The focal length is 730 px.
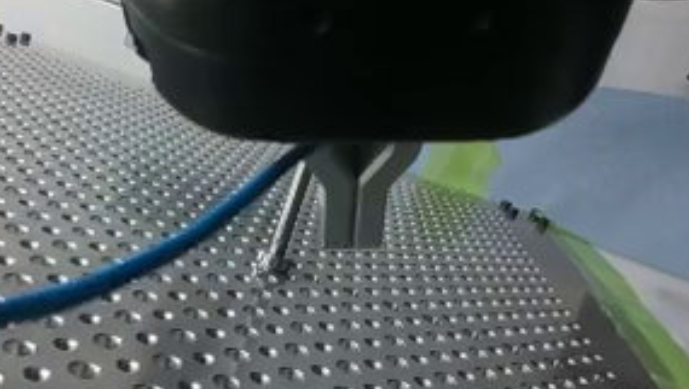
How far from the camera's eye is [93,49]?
3.835ft

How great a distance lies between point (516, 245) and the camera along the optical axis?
0.58 m

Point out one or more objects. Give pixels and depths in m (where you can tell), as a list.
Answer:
- thin post (291, 221): 0.339 m
- blue cable (73, 286)

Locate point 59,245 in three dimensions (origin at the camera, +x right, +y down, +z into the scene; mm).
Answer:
(-115, 20, 289)

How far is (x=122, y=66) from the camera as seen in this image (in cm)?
117.7

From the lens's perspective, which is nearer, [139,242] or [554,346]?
[139,242]

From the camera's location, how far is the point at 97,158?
0.42 meters

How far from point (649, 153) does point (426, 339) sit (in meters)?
0.83

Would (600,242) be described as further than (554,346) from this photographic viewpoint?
Yes

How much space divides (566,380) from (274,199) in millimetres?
205

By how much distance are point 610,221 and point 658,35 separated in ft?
1.77

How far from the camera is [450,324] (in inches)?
14.00

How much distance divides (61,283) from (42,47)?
0.51 meters

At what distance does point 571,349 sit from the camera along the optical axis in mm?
385

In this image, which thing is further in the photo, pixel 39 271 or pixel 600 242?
pixel 600 242

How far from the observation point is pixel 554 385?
32.8 cm

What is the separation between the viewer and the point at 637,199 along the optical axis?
974mm

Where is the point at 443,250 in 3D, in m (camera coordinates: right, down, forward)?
(0.065, 0.037, 0.487)
